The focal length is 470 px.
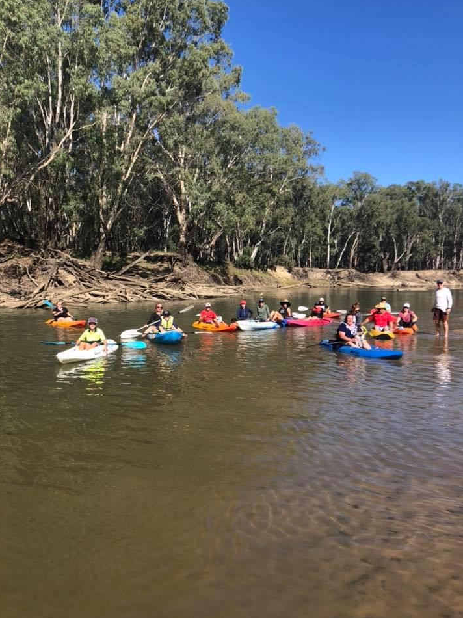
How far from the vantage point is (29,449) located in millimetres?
7085

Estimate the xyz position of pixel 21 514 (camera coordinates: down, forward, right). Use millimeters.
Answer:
(2322, 5251, -2374)

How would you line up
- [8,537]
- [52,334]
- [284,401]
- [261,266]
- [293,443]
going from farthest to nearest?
[261,266]
[52,334]
[284,401]
[293,443]
[8,537]

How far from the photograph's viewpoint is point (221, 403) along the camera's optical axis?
9.62m

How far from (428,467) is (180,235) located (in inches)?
1740

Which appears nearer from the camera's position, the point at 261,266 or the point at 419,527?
the point at 419,527

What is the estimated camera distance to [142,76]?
34949mm

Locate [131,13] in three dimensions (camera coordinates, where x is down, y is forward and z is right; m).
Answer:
(-22.09, 34.88, -7.48)

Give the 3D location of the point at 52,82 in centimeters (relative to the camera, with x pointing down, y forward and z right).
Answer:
(-1637, 3362, -1289)

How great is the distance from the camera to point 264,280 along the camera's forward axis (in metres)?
59.4

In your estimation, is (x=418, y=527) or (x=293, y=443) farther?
(x=293, y=443)

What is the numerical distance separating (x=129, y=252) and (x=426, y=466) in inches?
1820

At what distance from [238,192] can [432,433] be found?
43274 mm

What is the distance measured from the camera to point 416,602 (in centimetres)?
387

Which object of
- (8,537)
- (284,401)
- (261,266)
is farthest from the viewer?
(261,266)

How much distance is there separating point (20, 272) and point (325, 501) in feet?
113

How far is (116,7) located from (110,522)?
136 feet

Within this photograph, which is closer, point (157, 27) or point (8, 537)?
point (8, 537)

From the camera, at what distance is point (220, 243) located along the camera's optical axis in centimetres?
6168

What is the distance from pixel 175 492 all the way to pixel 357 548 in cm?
226

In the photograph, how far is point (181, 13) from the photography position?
1416 inches

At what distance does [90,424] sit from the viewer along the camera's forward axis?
8.20 meters

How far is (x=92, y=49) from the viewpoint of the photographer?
31.5 m
